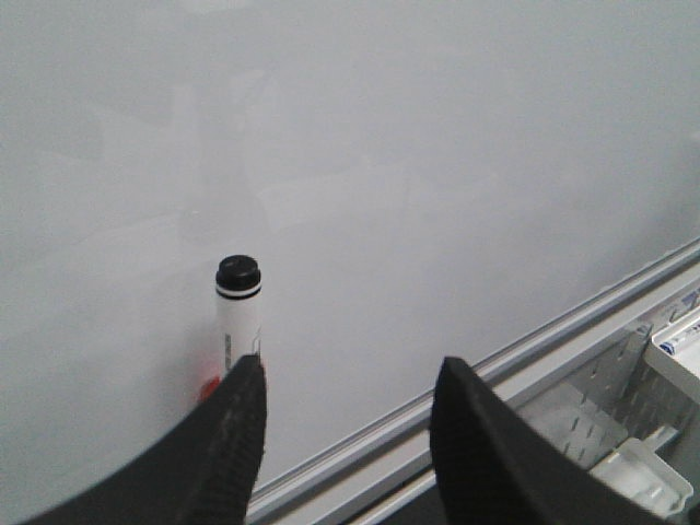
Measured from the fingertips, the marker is 77mm away.
